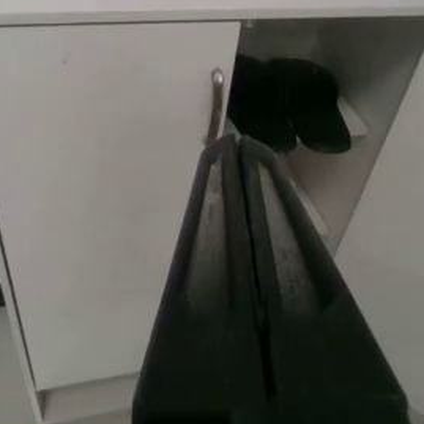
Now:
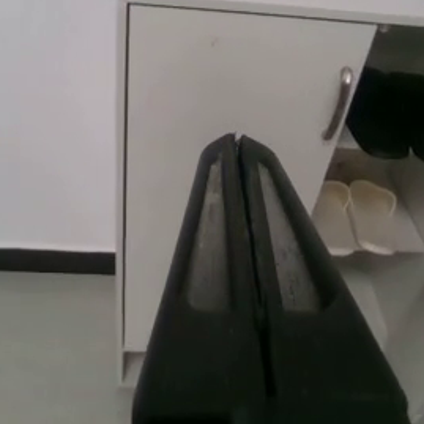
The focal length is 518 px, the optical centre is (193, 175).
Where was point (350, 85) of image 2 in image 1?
[224, 85]
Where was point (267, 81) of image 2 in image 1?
[133, 92]
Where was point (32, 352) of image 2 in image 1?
out of view
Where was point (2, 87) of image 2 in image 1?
out of view
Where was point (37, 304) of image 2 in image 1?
out of view
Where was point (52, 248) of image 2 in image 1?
out of view
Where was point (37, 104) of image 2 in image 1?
out of view
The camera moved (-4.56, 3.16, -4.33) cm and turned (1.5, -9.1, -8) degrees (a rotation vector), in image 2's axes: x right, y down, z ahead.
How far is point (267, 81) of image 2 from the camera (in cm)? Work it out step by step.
Same point in image 1: (133, 92)
Lens distortion: small
Without the rotation = (133, 92) rotated by (-1.5, 9.1, 8) degrees = (226, 104)
Disparity in x = 226 - 267 = -41 px
Pixels from centre = 226 - 193 = 33 px
Depth = (focal length * move right - pixels from centre * move ahead) / disparity = (518 * (-4.56) - 33 * (-4.33)) / (-41) = (-2362.08 - (-142.89)) / (-41) = -2219.19 / (-41) = 54.1 cm
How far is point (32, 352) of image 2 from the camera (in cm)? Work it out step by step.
Same point in image 1: out of view, so can't triangulate
Depth ~ 104.4 cm
